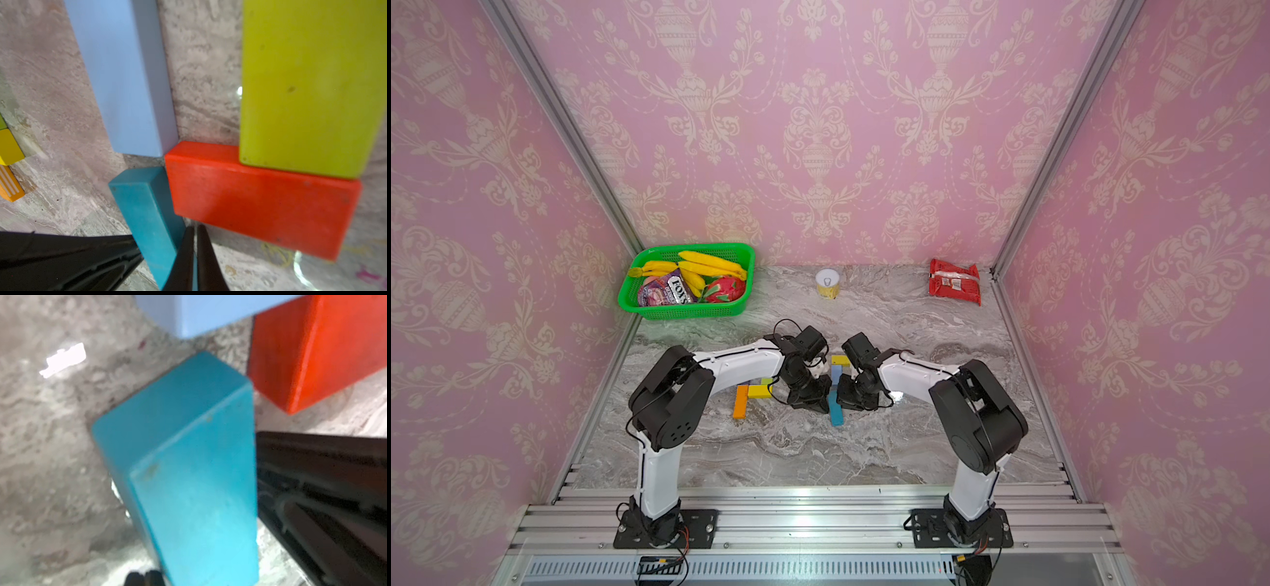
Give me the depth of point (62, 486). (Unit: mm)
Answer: Estimated at 73 millimetres.
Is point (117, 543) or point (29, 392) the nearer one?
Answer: Point (29, 392) is nearer.
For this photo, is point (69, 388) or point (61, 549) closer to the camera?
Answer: Point (69, 388).
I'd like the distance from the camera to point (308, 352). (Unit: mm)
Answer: That's 71 millimetres.
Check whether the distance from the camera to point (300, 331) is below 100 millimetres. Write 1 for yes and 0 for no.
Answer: 1
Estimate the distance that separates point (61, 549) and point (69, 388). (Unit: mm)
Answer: Around 42 millimetres.
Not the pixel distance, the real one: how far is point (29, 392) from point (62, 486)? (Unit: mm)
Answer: About 24 millimetres apart.
